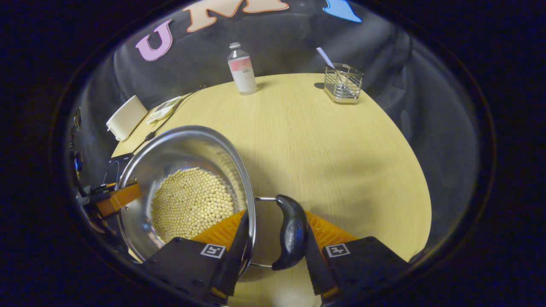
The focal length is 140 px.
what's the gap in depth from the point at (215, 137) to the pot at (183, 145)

Roughly 28 mm.

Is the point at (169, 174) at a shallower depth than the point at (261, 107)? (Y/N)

Y.

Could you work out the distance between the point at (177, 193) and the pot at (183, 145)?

Roughly 94 mm.

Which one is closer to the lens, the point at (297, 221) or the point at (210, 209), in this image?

The point at (297, 221).

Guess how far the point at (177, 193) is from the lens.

Roughly 181 mm.

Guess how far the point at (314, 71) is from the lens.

Roughly 434 mm.

